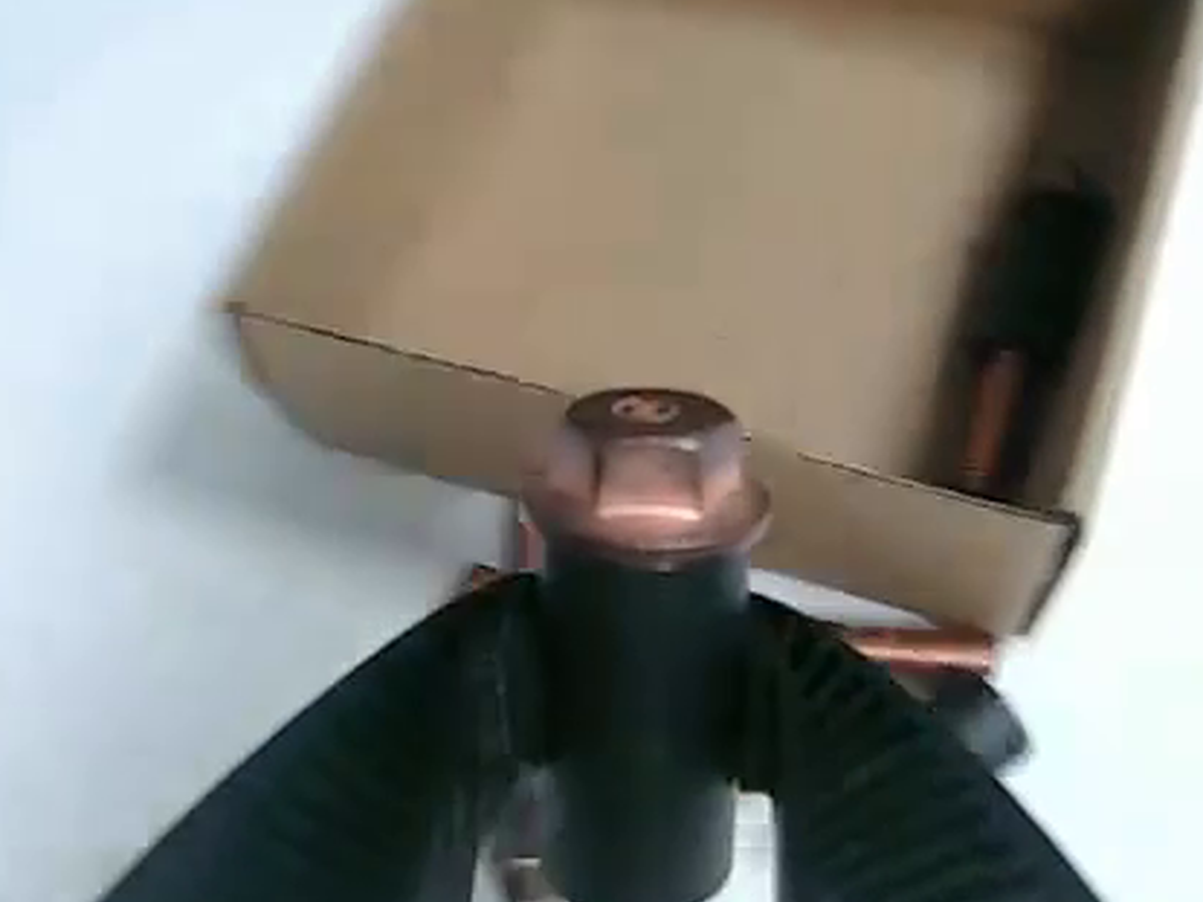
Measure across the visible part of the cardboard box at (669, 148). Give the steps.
Actual size ~ 15.5 cm
Opposite edges: (364, 72), (1148, 269)
Apparent size = sqrt((1148 - 364)**2 + (269 - 72)**2) = 808 px
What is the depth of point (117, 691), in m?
0.250
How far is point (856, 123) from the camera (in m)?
0.316
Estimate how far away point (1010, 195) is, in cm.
30.1
